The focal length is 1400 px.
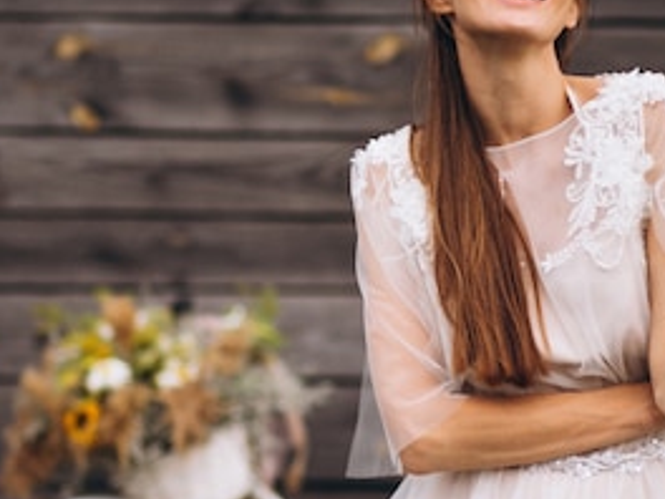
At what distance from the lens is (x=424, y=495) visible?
2106 mm

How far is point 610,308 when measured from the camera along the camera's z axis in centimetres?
195

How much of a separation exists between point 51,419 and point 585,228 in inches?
61.4

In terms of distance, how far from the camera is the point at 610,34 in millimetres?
3899

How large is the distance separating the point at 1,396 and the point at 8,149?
68 cm

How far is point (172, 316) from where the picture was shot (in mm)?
3617

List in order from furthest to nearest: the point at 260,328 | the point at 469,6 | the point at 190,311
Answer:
the point at 190,311, the point at 260,328, the point at 469,6

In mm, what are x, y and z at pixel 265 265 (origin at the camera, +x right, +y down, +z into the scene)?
(-185, 46, 3887)

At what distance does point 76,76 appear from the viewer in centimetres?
389

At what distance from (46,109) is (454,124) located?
2054 millimetres

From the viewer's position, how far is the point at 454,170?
205 centimetres

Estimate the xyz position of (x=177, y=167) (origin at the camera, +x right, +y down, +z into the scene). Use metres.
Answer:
(-0.43, -0.22, 3.88)

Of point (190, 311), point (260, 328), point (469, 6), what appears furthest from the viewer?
point (190, 311)

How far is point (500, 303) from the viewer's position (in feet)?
6.43

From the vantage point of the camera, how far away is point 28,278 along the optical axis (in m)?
3.87

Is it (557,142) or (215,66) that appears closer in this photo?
(557,142)

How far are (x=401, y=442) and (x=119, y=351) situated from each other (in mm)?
1291

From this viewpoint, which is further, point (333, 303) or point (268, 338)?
point (333, 303)

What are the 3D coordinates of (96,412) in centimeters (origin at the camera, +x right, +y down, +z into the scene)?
(-51, 35, 304)

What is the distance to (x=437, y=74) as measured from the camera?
213 cm

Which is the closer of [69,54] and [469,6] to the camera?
[469,6]

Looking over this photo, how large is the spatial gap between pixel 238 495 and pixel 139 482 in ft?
0.78

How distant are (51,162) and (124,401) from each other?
107cm
